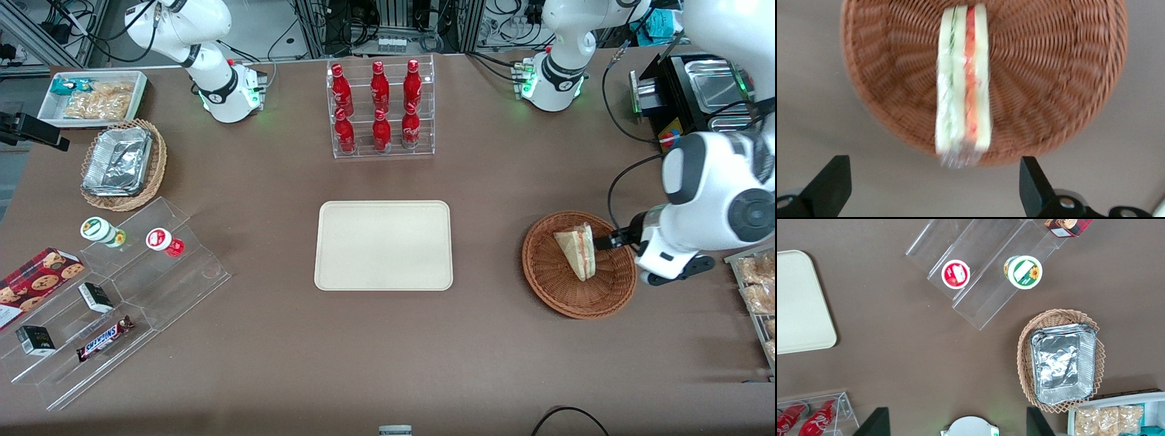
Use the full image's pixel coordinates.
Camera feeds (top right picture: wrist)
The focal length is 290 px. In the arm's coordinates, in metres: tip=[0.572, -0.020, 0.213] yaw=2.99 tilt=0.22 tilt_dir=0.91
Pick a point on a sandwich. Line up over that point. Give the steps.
Sandwich: at (962, 85)
Spot straight below the gripper: (958, 80)
Error right in the image ~ 0.004 m
Error up in the image ~ -0.004 m
Image right, in the arm's axes = (cos(yaw), sin(yaw)) = (cos(2.99), sin(2.99)) = (-0.989, 0.151)
Image up, in the arm's axes = (-sin(yaw), cos(yaw)) = (-0.151, -0.989)
Move = error right * image right + error up * image up = 0.004 * (-0.989, 0.151) + (-0.004) * (-0.151, -0.989) = (-0.003, 0.005) m
New position = tip + move = (0.572, -0.020) + (-0.003, 0.005) = (0.569, -0.015) m
Distance to move = sqrt((-0.003)**2 + 0.005**2) = 0.006 m
Lined up already (within 0.02 m)? 0.006 < 0.02, so yes
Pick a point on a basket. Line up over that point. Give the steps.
Basket: at (1054, 20)
Spot straight below the gripper: (958, 80)
Error right in the image ~ 0.100 m
Error up in the image ~ 0.043 m
Image right, in the arm's axes = (cos(yaw), sin(yaw)) = (cos(2.99), sin(2.99)) = (-0.989, 0.151)
Image up, in the arm's axes = (-sin(yaw), cos(yaw)) = (-0.151, -0.989)
Move = error right * image right + error up * image up = 0.100 * (-0.989, 0.151) + 0.043 * (-0.151, -0.989) = (-0.105, -0.027) m
New position = tip + move = (0.572, -0.020) + (-0.105, -0.027) = (0.467, -0.047) m
Distance to move = sqrt((-0.105)**2 + (-0.027)**2) = 0.108 m
Lined up already (within 0.02 m)? 0.108 >= 0.02, so no
